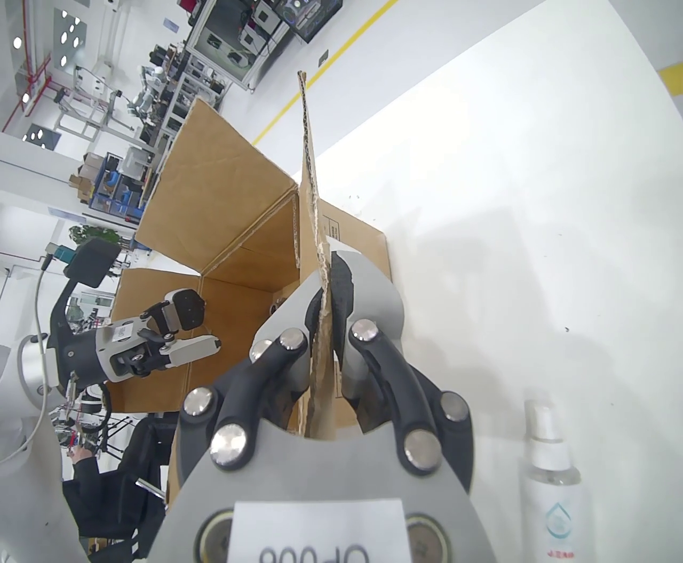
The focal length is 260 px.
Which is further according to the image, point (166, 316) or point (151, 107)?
point (151, 107)

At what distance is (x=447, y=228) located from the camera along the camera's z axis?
0.999 feet

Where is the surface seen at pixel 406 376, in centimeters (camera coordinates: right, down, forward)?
(2.2, 2.9, 7.2)

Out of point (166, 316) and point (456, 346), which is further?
point (166, 316)

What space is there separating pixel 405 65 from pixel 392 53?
195 mm

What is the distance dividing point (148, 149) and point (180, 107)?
3.048 feet

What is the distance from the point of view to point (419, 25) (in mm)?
1309

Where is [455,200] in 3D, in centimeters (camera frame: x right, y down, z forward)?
(15.2, -8.9, 30.4)

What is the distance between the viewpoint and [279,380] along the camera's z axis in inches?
3.13

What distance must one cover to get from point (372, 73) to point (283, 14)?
144.9 centimetres

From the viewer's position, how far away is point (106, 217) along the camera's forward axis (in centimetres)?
496.1

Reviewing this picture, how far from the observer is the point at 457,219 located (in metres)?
0.298

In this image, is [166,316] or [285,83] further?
[285,83]

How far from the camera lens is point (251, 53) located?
2835 millimetres

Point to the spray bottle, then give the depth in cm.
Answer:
(553, 480), 18.3 cm

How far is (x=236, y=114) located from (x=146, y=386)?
165.36 inches

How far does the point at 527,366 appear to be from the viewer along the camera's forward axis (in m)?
0.218

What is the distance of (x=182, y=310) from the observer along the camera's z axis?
350 mm
